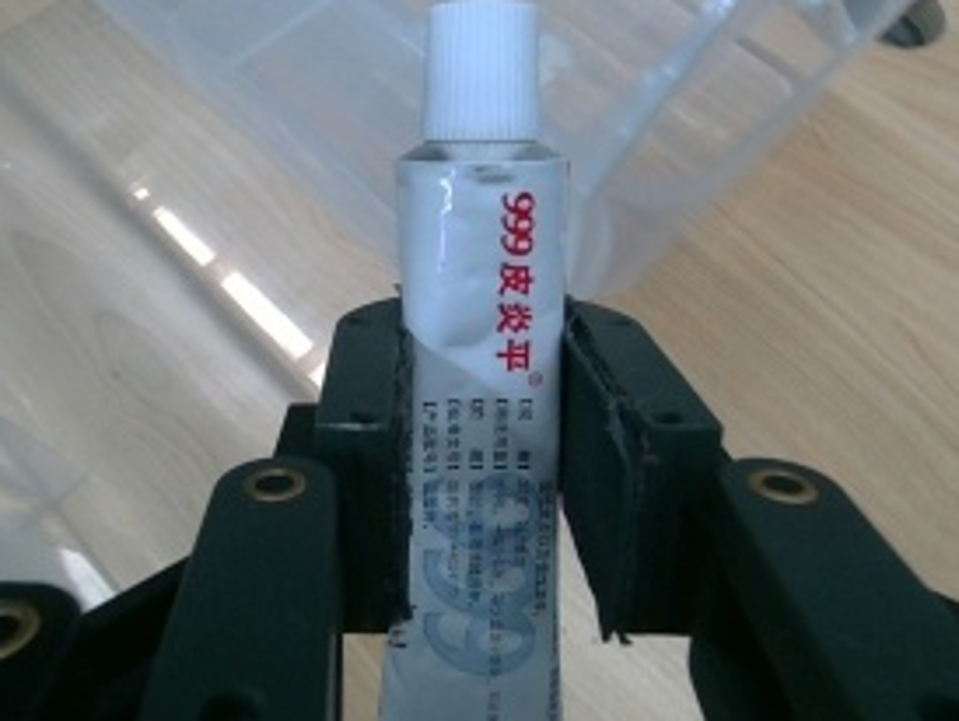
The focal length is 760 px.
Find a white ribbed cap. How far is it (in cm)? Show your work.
Pixel: (481, 64)
Endpoints: (481, 1), (481, 138)
Apparent span = 138 - 1 = 137 px
Real span ~ 1.7 cm
Distance from the camera = focal length * real span / apparent span = 760 * 1.7 / 137 = 9.4 cm
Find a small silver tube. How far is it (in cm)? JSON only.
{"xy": [477, 369], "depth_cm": 9.2}
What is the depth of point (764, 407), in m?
0.296
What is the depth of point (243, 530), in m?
0.065
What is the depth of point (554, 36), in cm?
37.7
